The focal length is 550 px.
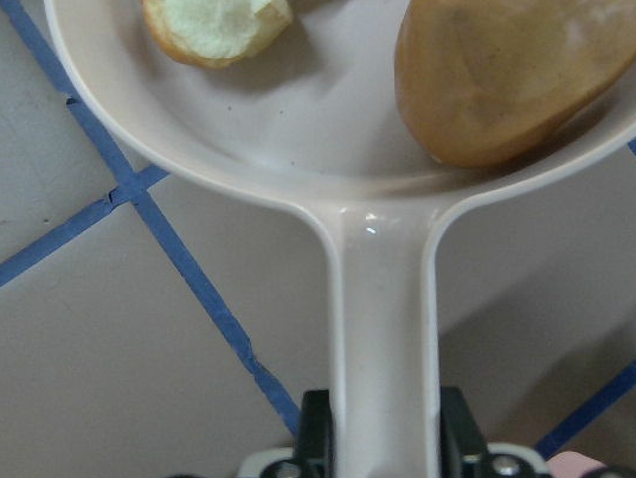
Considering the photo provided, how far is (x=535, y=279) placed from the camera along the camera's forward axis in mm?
304

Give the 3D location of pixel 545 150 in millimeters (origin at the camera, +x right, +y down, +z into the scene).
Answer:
(71, -28, 169)

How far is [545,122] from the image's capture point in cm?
15.8

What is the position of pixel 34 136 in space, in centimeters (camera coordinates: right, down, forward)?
(-15.6, -5.6, 30.8)

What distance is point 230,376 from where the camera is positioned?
29.5 cm

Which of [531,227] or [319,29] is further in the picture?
[531,227]

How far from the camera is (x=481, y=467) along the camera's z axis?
0.373ft

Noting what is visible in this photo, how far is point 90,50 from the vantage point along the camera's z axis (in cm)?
18.2

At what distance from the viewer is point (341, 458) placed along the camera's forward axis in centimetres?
13.7

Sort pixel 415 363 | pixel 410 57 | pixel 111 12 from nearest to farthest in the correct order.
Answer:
pixel 415 363 → pixel 410 57 → pixel 111 12

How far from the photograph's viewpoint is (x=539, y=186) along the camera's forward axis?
6.01 inches

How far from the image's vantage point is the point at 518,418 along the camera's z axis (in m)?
0.294

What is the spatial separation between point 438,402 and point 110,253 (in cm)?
21.9

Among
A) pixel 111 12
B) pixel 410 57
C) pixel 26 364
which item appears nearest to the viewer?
pixel 410 57

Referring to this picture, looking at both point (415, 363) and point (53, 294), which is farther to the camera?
point (53, 294)

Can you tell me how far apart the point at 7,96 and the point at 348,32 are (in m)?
0.210

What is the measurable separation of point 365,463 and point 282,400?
16.2cm

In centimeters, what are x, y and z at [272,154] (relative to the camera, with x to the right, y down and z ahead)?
(-1.7, -3.1, 20.3)

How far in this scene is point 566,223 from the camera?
30.7 centimetres

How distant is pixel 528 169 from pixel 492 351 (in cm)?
16.1

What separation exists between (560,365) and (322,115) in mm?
198

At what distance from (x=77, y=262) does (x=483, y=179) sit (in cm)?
22.3
